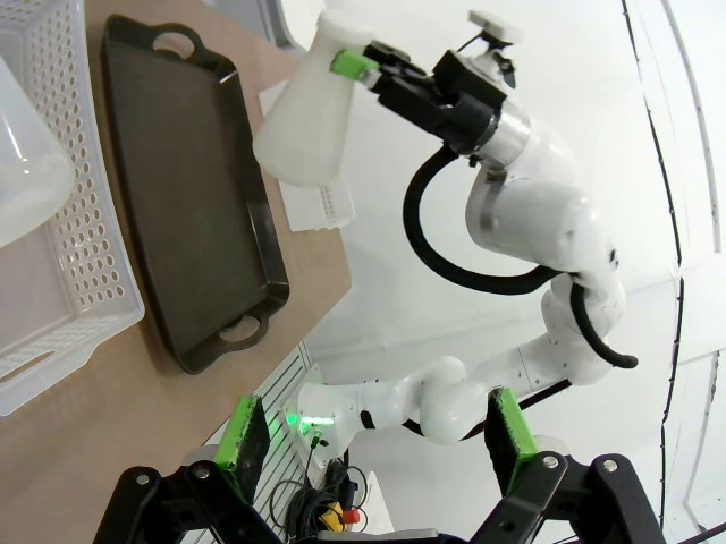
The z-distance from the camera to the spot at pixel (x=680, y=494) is 71 inches.
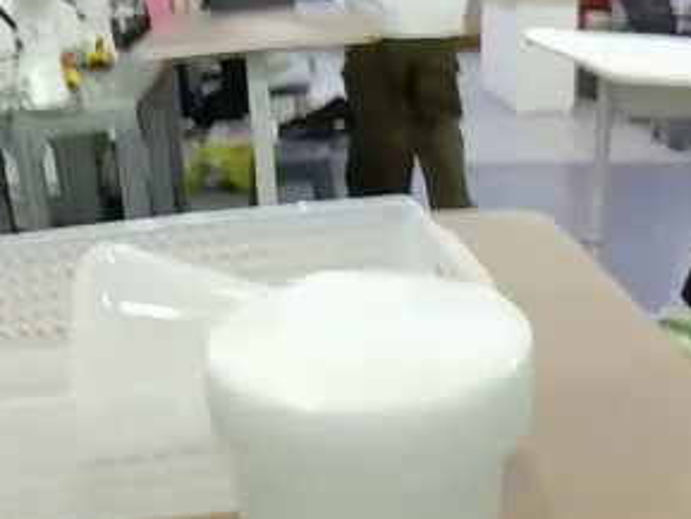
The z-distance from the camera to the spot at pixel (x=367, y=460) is 4 inches.
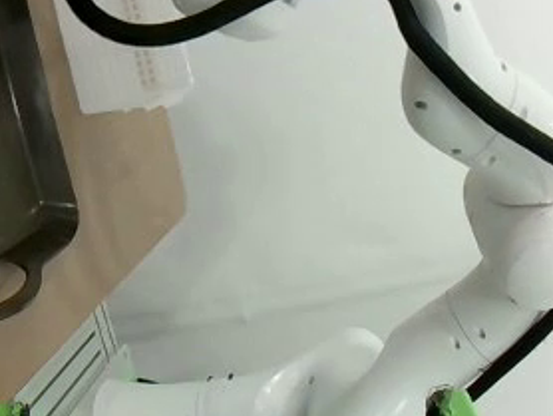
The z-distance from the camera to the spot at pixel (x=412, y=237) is 72 inches.
